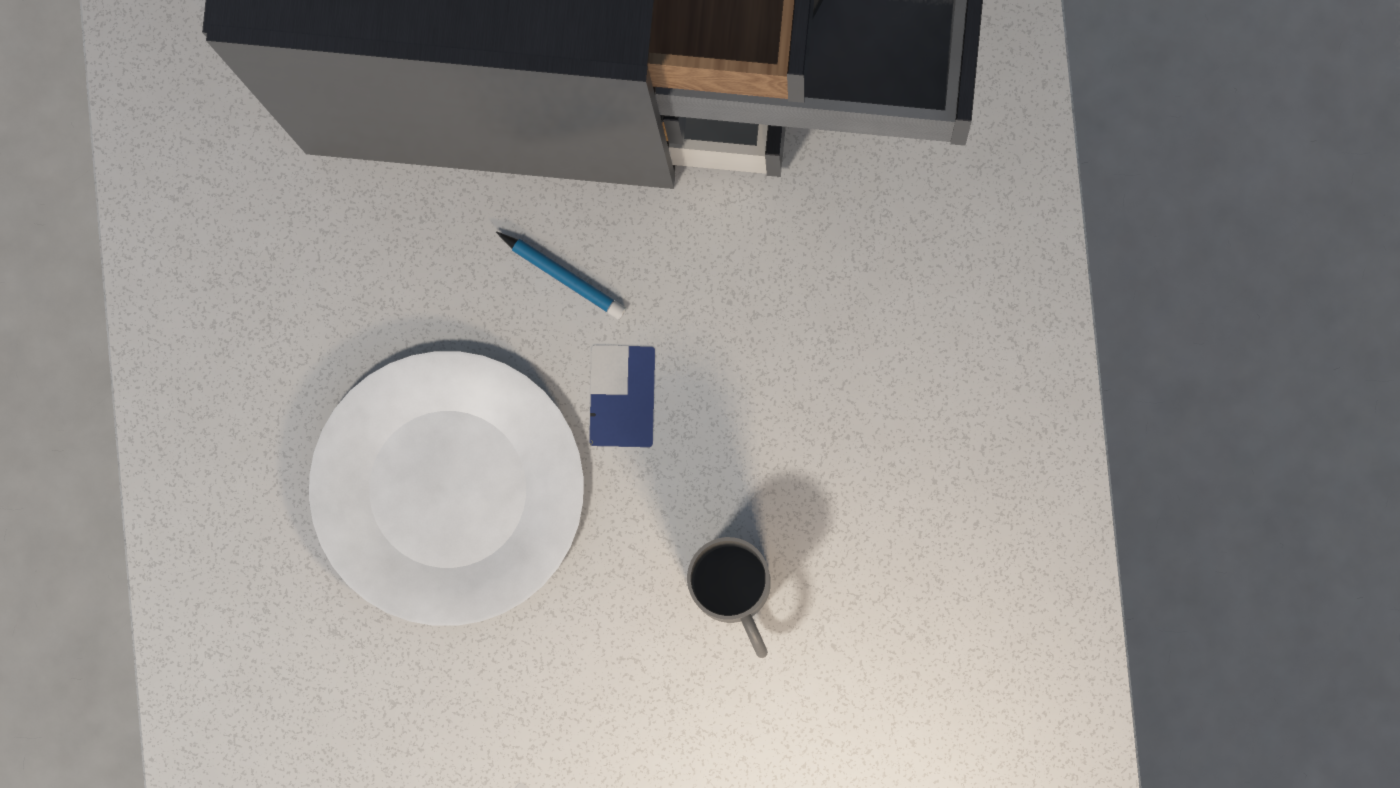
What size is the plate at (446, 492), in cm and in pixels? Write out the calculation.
Real size ≈ 23.2 cm
Endpoints: (446, 351), (446, 625)
Size in pixels = 625 − 351 = 274 px
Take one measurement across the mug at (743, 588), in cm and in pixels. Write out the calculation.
Real size ≈ 6.4 cm
Endpoints: (718, 620), (765, 561)
Size in pixels = √((765 − 718)² + (620 − 561)²) = 75 px
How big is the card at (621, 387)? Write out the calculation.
Real size ≈ 8.5 cm
Endpoints: (620, 446), (623, 346)
Size in pixels = √((623 − 620)² + (446 − 346)²) = 100 px
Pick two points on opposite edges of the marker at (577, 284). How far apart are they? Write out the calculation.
Real size ≈ 13.0 cm
Endpoints: (496, 231), (623, 314)
Size in pixels = √((623 − 496)² + (314 − 231)²) = 152 px
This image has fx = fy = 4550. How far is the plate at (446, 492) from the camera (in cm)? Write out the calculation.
Depth = focal length × real size ÷ size in pixels = 4550 × 23.2 ÷ 274 = 385.3 cm
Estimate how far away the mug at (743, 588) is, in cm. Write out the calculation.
Depth = focal length × real size ÷ size in pixels = 4550 × 6.4 ÷ 75 = 388.3 cm
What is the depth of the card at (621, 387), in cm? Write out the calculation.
Depth = focal length × real size ÷ size in pixels = 4550 × 8.5 ÷ 100 = 386.8 cm
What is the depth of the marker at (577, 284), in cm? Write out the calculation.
Depth = focal length × real size ÷ size in pixels = 4550 × 13.0 ÷ 152 = 389.1 cm
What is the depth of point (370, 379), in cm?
385.7
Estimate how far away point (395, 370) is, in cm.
385.8
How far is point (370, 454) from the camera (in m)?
3.866
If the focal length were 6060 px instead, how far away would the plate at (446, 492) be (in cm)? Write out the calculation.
Depth = focal length × real size ÷ size in pixels = 6060 × 23.2 ÷ 274 = 513.1 cm
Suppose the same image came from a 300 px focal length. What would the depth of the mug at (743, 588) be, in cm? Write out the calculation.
Depth = focal length × real size ÷ size in pixels = 300 × 6.4 ÷ 75 = 25.6 cm
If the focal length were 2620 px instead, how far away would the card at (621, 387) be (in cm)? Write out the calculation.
Depth = focal length × real size ÷ size in pixels = 2620 × 8.5 ÷ 100 = 222.7 cm
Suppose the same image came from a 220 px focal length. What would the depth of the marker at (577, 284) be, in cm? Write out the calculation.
Depth = focal length × real size ÷ size in pixels = 220 × 13.0 ÷ 152 = 18.8 cm
